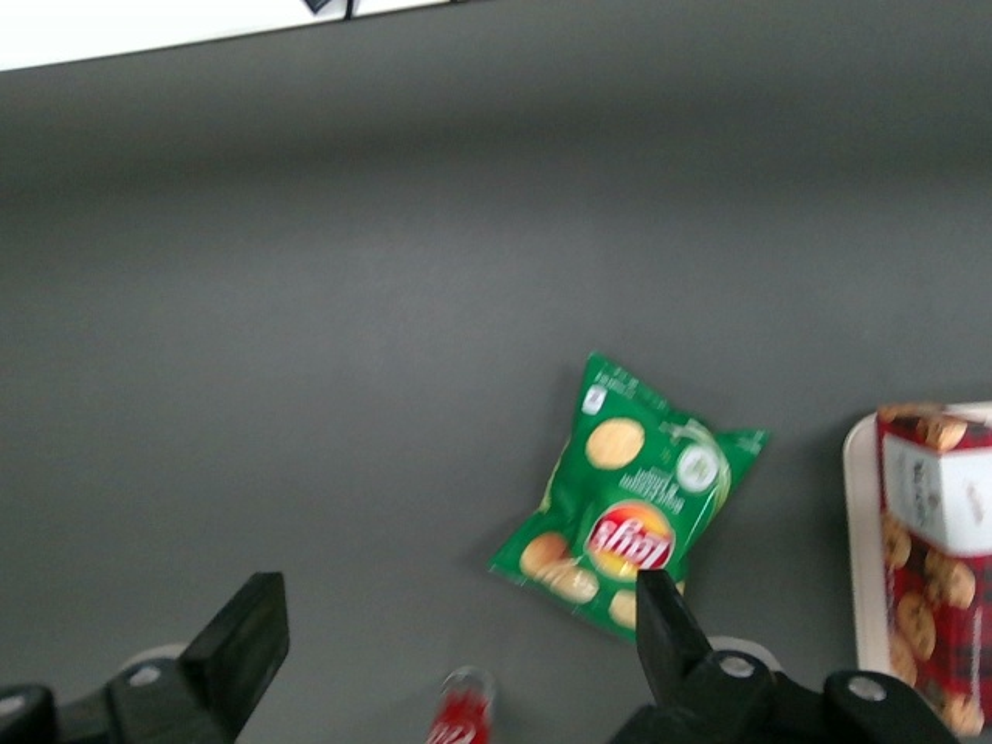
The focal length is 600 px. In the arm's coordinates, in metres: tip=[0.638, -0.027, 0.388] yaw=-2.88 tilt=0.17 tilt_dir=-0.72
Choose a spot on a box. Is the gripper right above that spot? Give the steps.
Box: pixel (938, 560)
Where the gripper would land: (524, 425)
Offset right in the picture: about 0.305 m
Offset up in the picture: about -0.089 m
Picture right, in the arm's axes = (cos(yaw), sin(yaw)) = (cos(-2.88), sin(-2.88)) = (-0.966, -0.259)
Picture up, in the arm's axes = (-sin(yaw), cos(yaw)) = (0.259, -0.966)
Move = offset right * picture right + offset up * picture up = 0.305 * (-0.966, -0.259) + (-0.089) * (0.259, -0.966) = (-0.318, 0.007) m
Target = tip + move = (0.638, -0.027) + (-0.318, 0.007) = (0.320, -0.020) m
Distance to move = sqrt((-0.318)^2 + 0.007^2) = 0.318 m
Lined up (within 0.02 m)? 0.318 >= 0.02, so no
